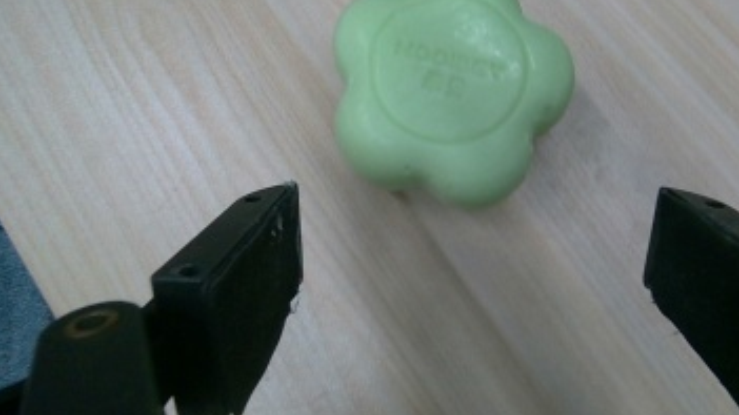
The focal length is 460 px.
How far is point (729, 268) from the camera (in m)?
0.072
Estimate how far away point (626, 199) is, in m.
0.143
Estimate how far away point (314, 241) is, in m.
0.142
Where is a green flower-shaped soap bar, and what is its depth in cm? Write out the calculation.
Pixel: (457, 74)
Opposite edges: (349, 86), (572, 81)
Apparent size = √((572 - 349)² + (86 - 81)²) = 223 px
True size ≈ 5.6 cm
Depth = focal length × true size / apparent size = 460 × 5.6 / 223 = 11.6 cm
